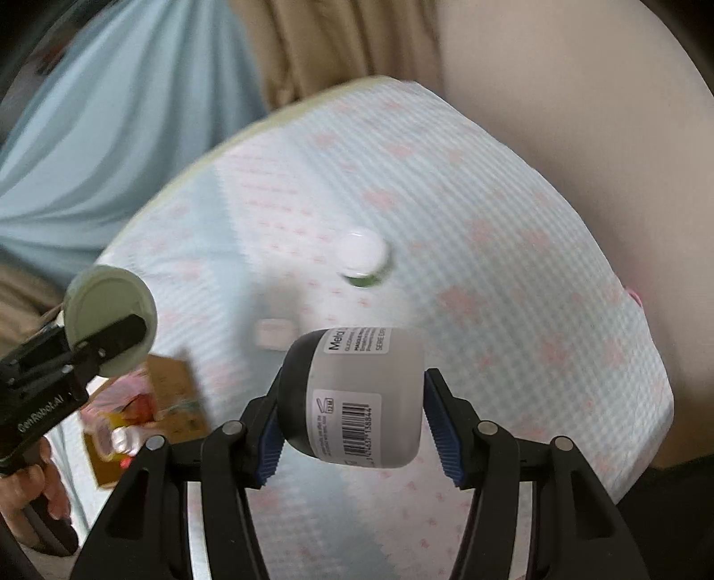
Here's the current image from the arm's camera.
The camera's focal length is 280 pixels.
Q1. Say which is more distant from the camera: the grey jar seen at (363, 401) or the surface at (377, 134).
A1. the surface at (377, 134)

